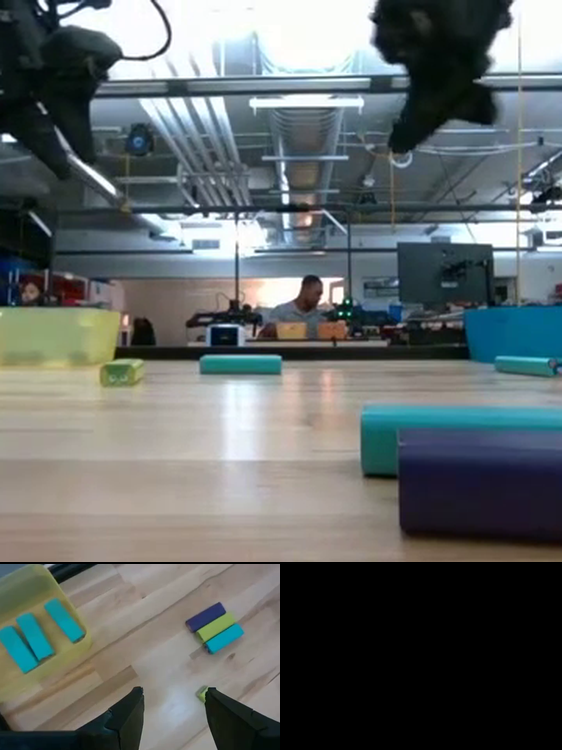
Q: Are my finger tips less than 500 mm off from the yellow tray near (15, 681)? Yes or no?
A: Yes.
